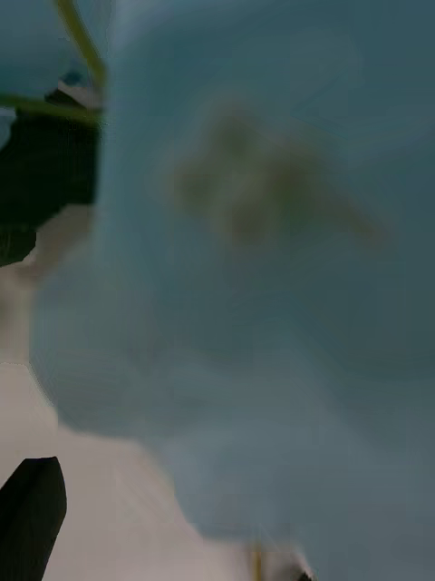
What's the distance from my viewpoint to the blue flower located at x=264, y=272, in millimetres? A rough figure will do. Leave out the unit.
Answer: 109
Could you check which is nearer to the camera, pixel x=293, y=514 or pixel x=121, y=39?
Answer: pixel x=121, y=39
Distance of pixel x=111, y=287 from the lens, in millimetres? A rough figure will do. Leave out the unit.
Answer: 124
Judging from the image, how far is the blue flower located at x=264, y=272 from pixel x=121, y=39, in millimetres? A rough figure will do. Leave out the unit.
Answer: 78
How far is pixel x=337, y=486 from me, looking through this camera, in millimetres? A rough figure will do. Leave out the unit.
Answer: 137
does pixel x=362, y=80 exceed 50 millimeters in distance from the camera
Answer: Yes
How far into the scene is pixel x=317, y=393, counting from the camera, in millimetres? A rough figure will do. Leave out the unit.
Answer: 129
